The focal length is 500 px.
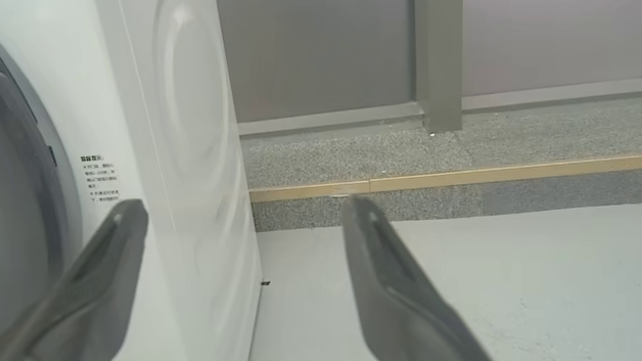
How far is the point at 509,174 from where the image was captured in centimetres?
116.2

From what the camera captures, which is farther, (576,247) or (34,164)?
(576,247)

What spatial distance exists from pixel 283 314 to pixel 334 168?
0.392 meters

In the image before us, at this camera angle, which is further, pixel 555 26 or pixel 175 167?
pixel 555 26

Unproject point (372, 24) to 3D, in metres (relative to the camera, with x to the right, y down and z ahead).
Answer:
(0.131, -0.406, 1.314)

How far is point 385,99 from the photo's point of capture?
1.414m

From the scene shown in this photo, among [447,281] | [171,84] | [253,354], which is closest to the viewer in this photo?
[171,84]

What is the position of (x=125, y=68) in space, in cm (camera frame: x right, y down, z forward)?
(-17.4, -10.0, 42.4)

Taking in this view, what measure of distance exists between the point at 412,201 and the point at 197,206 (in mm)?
680

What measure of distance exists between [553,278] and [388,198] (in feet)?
1.139

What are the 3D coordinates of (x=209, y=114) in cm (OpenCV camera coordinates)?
(-15.6, -9.1, 68.2)

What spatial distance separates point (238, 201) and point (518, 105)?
87.2 centimetres

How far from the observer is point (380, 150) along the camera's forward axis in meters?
1.262

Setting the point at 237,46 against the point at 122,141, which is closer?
the point at 122,141

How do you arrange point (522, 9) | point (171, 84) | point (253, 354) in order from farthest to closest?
point (522, 9) > point (253, 354) > point (171, 84)

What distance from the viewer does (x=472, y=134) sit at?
1.299 meters

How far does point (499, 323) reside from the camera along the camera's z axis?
2.985 ft

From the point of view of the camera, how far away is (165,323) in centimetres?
51.5

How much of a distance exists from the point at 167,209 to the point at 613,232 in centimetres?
96.5

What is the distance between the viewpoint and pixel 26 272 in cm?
44.4

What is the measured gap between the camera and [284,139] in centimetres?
134.3

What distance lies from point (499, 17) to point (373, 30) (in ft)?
0.990

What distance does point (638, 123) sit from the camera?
4.179 feet
